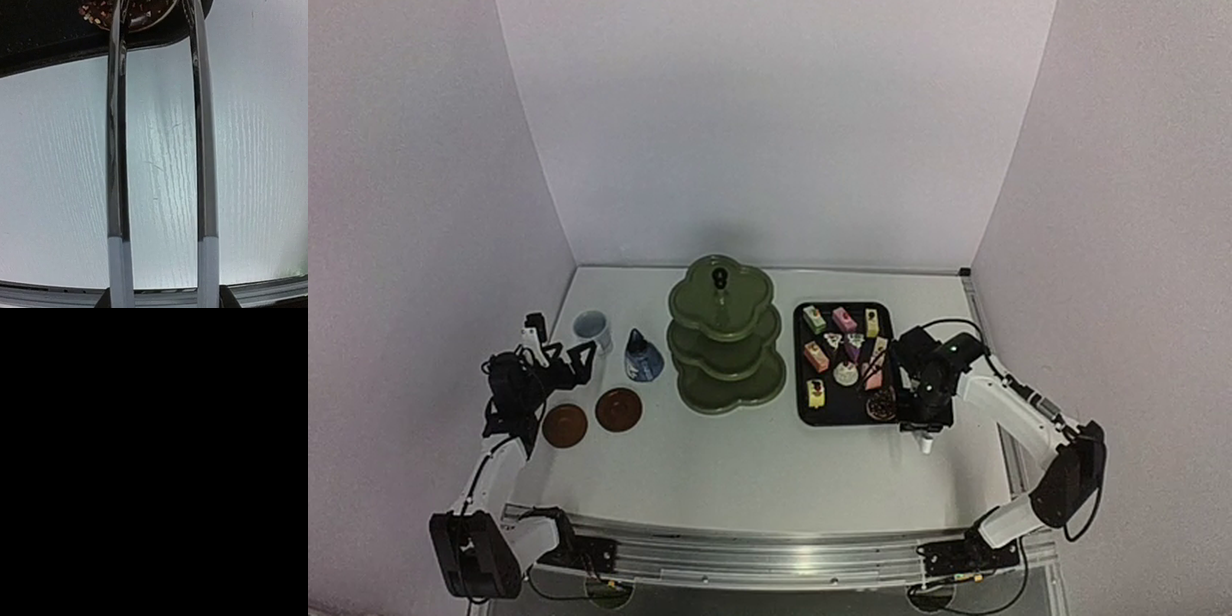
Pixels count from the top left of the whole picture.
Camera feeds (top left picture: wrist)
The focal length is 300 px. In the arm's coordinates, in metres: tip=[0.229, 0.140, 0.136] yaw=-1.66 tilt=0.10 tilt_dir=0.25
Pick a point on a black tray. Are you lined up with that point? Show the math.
Black tray: at (30, 39)
Where the gripper would land: (173, 151)
Gap right in the image ≈ -0.105 m
Gap up in the image ≈ 0.091 m
Image right, in the arm's axes = (cos(yaw), sin(yaw)) = (cos(-1.66), sin(-1.66)) = (-0.089, -0.996)
Image up, in the arm's axes = (-sin(yaw), cos(yaw)) = (0.996, -0.089)
Move = gap right * image right + gap up * image up = -0.105 * (-0.089, -0.996) + 0.091 * (0.996, -0.089) = (0.100, 0.096) m
New position = tip + move = (0.229, 0.140) + (0.100, 0.096) = (0.329, 0.236) m
Length of the move = sqrt(0.100^2 + 0.096^2) = 0.139 m
Lined up (within 0.02 m)? 0.139 >= 0.02, so no
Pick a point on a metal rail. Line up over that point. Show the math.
Metal rail: at (159, 305)
Where the gripper would land: (173, 151)
Gap right in the image ≈ -0.015 m
Gap up in the image ≈ -0.176 m
Image right, in the arm's axes = (cos(yaw), sin(yaw)) = (cos(-1.66), sin(-1.66)) = (-0.089, -0.996)
Image up, in the arm's axes = (-sin(yaw), cos(yaw)) = (0.996, -0.089)
Move = gap right * image right + gap up * image up = -0.015 * (-0.089, -0.996) + (-0.176) * (0.996, -0.089) = (-0.174, 0.031) m
New position = tip + move = (0.229, 0.140) + (-0.174, 0.031) = (0.055, 0.171) m
Length of the move = sqrt((-0.174)^2 + 0.031^2) = 0.177 m
Already lined up (within 0.02 m)? 0.177 >= 0.02, so no
